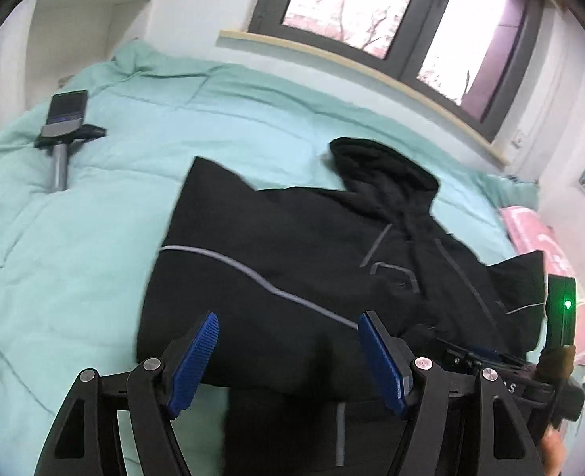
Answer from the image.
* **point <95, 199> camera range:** 241 mm
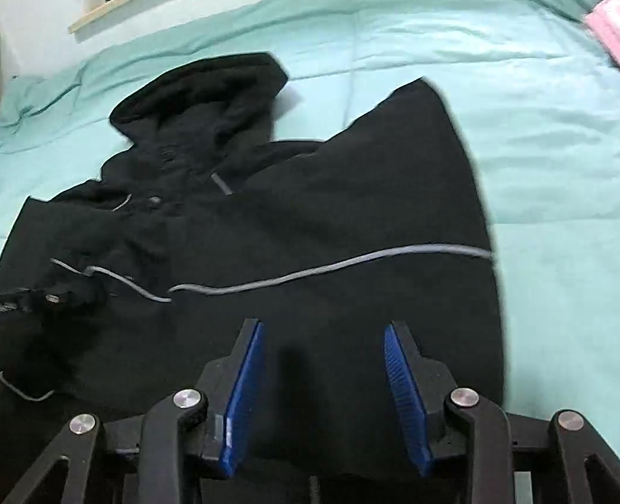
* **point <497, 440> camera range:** 62 mm
